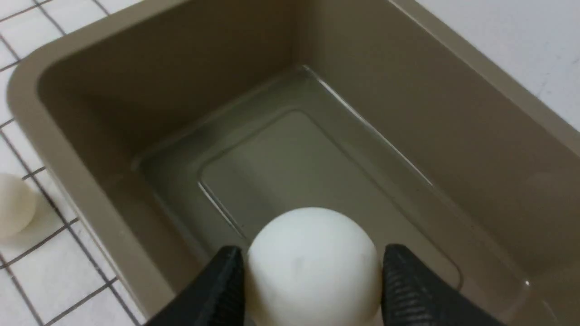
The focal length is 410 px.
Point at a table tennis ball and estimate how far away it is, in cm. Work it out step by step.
Position in the image: (313, 267)
Edge pixels: (246, 266), (379, 266)
Apparent size = 379 - 246 = 133 px
True size ≈ 3.6 cm
Depth = focal length · true size / apparent size = 410 · 3.6 / 133 = 11.1 cm
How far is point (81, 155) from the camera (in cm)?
19.5
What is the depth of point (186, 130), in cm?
30.3
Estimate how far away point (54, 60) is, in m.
0.211
